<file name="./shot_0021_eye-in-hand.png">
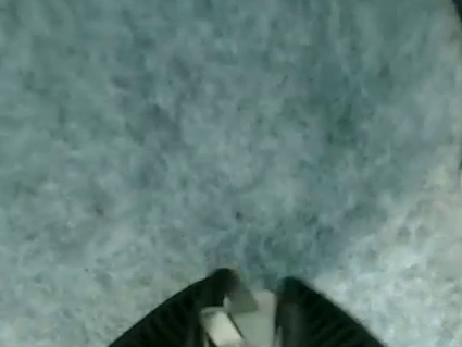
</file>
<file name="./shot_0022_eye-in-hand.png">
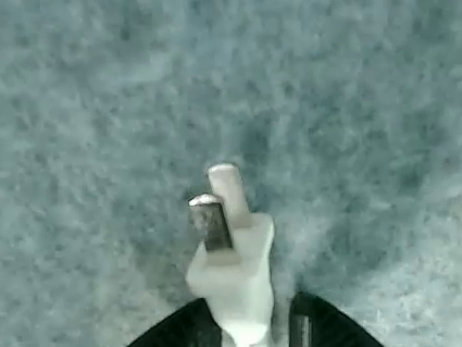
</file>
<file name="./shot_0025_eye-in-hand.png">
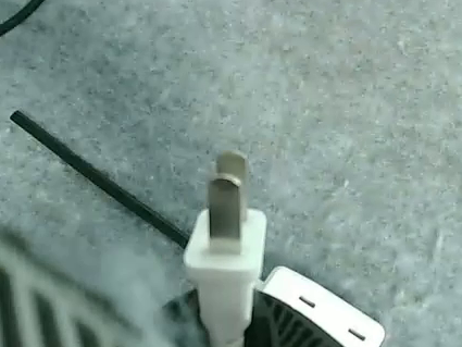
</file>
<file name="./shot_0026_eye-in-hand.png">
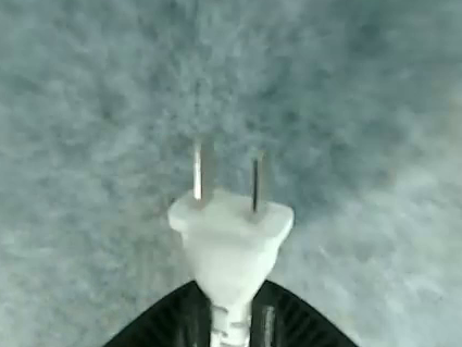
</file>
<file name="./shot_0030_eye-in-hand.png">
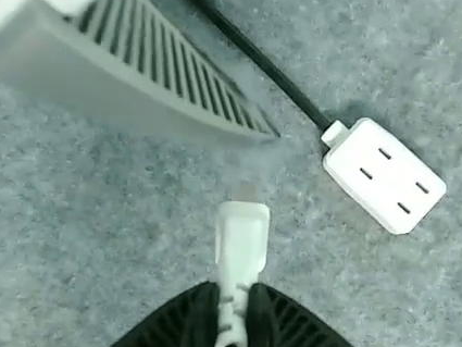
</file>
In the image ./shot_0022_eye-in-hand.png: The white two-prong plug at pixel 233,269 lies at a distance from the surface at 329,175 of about 0.033 m.
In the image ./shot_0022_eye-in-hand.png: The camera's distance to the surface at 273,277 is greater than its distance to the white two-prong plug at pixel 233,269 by 0.024 m.
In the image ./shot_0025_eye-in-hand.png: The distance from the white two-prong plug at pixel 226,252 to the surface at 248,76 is 0.156 m.
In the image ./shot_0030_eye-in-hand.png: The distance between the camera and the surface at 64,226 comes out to 0.224 m.
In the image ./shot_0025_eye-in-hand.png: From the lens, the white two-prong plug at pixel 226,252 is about 0.101 m away.
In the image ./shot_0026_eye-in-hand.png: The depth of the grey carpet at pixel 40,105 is 0.118 m.
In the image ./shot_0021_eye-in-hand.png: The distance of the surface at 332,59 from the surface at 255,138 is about 0.024 m.
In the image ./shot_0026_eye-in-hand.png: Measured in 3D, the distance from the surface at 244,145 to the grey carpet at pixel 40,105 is 0.048 m.
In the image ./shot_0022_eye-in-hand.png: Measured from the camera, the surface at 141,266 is 0.127 m away.
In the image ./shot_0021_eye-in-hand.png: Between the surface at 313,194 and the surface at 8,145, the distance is 0.069 m.
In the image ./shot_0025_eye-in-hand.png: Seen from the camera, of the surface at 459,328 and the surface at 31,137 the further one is the surface at 31,137.
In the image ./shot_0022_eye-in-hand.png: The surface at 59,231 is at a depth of 0.124 m.
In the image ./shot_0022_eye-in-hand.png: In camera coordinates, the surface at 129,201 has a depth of 0.121 m.
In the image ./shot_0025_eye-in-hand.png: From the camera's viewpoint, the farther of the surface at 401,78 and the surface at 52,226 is the surface at 401,78.
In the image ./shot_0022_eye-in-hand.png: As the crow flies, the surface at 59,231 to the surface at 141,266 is 0.022 m.
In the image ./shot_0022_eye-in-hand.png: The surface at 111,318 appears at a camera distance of 0.132 m.
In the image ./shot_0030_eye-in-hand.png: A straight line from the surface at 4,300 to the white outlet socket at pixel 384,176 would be 0.174 m long.
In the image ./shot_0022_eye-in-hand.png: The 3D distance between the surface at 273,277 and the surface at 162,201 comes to 0.035 m.
